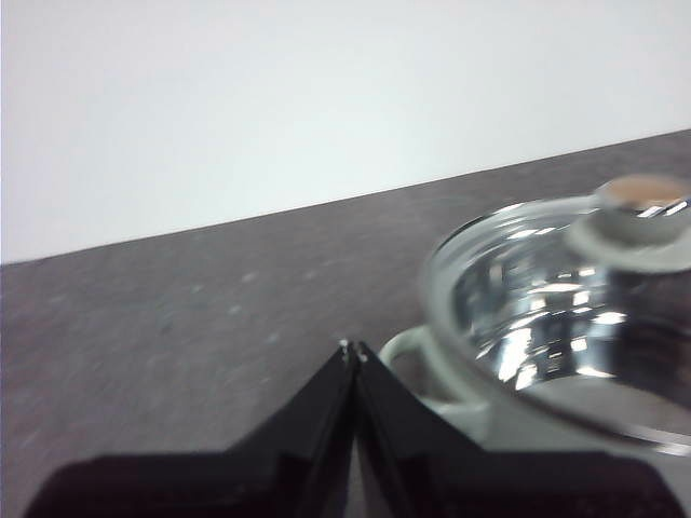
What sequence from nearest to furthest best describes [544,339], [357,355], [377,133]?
[357,355] < [544,339] < [377,133]

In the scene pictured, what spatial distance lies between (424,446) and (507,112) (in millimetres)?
823

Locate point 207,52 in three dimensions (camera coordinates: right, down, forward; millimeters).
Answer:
(-199, -284, 673)

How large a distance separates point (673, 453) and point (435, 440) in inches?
5.96

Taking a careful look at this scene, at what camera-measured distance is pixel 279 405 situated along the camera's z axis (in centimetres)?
42.1

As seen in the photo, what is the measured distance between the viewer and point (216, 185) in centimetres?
75.8

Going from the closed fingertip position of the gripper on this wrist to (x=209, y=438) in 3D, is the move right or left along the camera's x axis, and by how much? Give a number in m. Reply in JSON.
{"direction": "left", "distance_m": 0.116}

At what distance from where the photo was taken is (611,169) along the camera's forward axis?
772 mm

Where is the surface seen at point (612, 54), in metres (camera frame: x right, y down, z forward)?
(0.427, -0.339, 0.812)

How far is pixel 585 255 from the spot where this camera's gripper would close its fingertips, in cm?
18.6

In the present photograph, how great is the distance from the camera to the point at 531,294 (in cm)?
37.6

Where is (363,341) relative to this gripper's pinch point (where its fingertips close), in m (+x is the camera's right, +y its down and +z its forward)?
(0.010, 0.054, 0.348)

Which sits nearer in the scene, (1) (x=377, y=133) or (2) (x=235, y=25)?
(2) (x=235, y=25)

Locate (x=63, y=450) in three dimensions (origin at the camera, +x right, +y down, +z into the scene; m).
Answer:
(-0.240, 0.158, 0.406)

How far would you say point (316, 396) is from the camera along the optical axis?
3.85 inches

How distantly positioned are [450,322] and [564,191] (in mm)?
532

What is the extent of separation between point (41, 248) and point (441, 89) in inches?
25.95

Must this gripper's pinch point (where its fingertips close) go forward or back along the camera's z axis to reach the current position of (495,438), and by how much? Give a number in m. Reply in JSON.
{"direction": "forward", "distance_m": 0.104}

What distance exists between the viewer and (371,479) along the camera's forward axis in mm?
98

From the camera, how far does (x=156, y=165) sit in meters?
0.725

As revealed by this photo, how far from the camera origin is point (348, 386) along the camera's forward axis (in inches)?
4.26

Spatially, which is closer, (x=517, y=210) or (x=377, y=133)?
(x=517, y=210)

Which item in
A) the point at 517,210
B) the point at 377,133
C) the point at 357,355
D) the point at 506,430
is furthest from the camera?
the point at 377,133

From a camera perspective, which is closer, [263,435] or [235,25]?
[263,435]

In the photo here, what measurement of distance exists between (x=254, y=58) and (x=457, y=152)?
0.357 m

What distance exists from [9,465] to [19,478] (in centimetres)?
2.3

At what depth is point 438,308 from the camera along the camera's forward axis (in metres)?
0.284
